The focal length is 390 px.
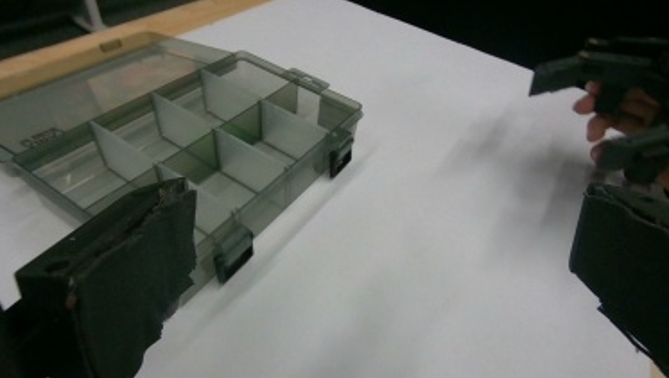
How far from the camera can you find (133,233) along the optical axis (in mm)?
68

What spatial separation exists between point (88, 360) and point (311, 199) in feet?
0.766

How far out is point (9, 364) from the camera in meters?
0.049

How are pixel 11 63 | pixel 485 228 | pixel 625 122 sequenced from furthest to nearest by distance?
1. pixel 11 63
2. pixel 625 122
3. pixel 485 228

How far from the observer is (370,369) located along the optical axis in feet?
0.689

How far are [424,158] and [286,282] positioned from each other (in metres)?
0.169

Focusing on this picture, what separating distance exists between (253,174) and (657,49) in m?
0.311

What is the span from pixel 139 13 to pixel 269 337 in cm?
205.4

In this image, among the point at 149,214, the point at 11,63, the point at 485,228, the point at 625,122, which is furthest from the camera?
the point at 11,63

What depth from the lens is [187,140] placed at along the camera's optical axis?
299mm

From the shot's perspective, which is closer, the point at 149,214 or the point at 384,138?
the point at 149,214

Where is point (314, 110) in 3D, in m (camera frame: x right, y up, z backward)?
(-0.017, 0.069, -0.340)

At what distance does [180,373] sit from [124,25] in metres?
0.446

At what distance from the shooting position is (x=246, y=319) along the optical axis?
0.727 feet

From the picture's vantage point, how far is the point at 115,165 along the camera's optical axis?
0.273 metres

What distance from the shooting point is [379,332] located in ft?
0.739

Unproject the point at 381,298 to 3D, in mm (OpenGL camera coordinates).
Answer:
(29, -67, -241)

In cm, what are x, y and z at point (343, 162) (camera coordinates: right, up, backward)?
(0.7, 2.1, -30.7)

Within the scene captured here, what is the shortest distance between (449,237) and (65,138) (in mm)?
267

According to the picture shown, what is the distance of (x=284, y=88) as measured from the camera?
320mm

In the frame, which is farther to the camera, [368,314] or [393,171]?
[393,171]

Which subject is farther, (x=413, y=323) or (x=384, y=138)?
(x=384, y=138)

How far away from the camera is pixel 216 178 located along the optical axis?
0.956ft
